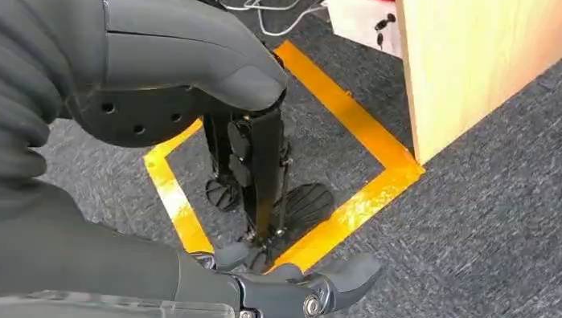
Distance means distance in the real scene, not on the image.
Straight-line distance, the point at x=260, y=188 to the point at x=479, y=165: 438 millimeters.
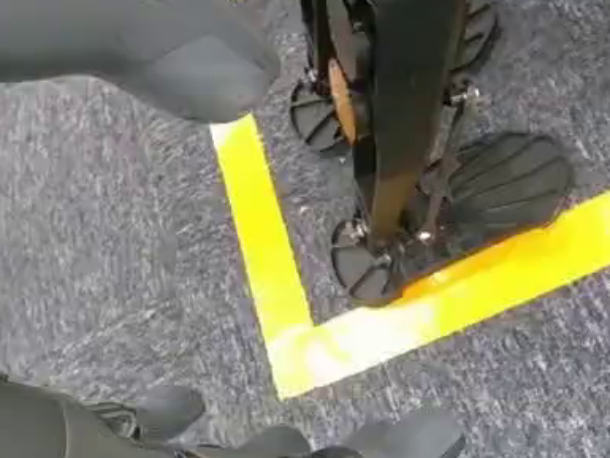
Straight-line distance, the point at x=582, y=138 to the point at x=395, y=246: 191 millimeters.
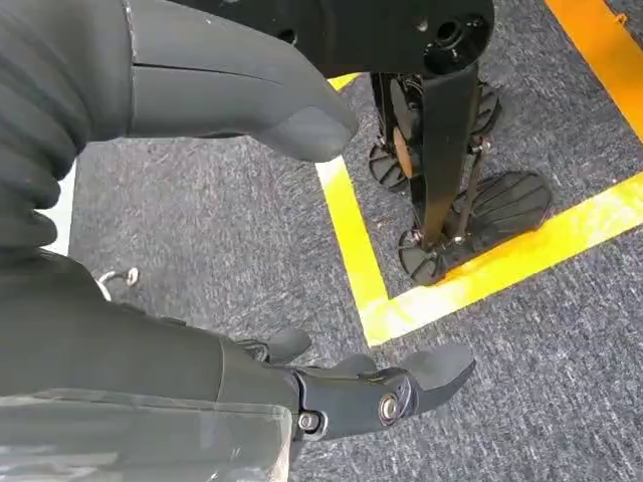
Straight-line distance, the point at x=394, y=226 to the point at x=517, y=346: 276 millimeters.
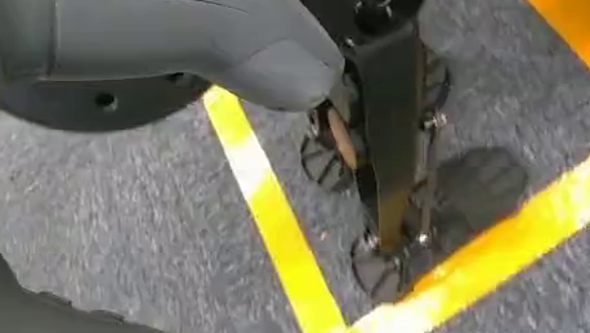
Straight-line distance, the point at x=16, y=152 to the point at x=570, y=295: 1144 millimeters.
